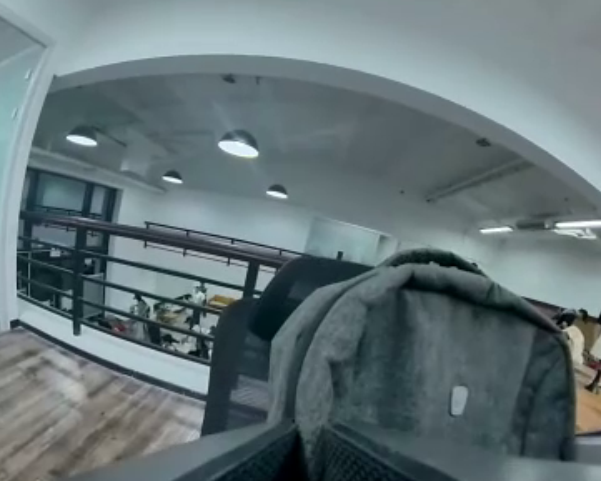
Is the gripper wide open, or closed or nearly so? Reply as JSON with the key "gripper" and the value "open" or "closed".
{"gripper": "closed"}
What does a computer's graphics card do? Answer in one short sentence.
It processes the images that a computer shows on its screen.
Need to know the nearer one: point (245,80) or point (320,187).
point (245,80)
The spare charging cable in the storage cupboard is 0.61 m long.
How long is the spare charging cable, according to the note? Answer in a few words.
0.61 m long
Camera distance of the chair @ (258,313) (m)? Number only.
0.39
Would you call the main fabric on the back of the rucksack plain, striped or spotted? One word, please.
Plain
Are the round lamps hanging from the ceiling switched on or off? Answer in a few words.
They are switched on
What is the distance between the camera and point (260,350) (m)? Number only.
0.42
